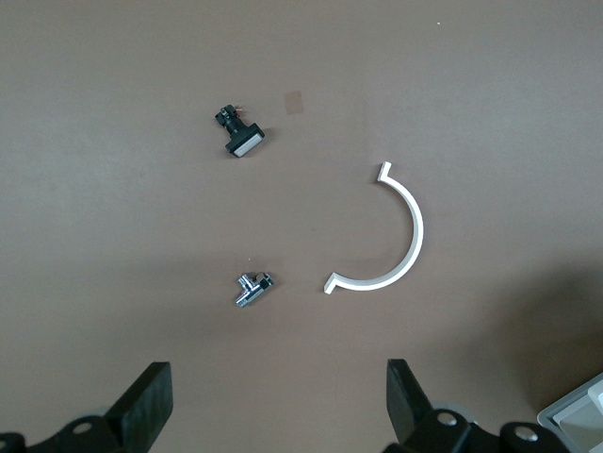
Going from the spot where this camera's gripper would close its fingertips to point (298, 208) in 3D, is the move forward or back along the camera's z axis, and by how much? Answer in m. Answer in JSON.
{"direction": "forward", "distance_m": 0.343}

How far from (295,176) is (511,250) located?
1.039ft

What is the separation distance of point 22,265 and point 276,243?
0.38 metres

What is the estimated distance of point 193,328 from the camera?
1.748ft

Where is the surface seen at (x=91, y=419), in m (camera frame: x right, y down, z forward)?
(-0.063, 0.056, 0.108)

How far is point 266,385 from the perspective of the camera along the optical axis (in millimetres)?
540

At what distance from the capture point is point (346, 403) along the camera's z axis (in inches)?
21.23

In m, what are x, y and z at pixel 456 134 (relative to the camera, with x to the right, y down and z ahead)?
(0.204, -0.129, 0.489)

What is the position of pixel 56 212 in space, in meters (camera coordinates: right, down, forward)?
(-0.356, -0.026, 0.519)

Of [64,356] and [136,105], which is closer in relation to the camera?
[136,105]

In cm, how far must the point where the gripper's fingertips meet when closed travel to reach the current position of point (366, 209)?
36.5

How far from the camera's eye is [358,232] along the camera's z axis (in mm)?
508

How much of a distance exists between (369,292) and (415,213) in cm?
12.6

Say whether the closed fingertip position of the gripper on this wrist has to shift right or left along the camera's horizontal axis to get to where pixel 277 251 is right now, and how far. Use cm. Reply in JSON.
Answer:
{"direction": "left", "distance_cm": 2.8}

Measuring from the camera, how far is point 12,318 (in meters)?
0.54

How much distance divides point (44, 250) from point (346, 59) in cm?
50.5

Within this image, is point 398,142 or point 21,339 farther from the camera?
point 21,339

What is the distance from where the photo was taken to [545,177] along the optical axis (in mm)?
491

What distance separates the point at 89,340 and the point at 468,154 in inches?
23.86

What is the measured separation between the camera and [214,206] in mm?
511

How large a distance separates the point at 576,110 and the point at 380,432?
1.727ft

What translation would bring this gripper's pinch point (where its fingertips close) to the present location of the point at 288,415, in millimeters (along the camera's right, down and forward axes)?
(-13, 215, 380)

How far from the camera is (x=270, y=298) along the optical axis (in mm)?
523

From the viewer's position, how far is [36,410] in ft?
1.82

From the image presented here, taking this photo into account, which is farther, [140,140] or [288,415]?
[288,415]
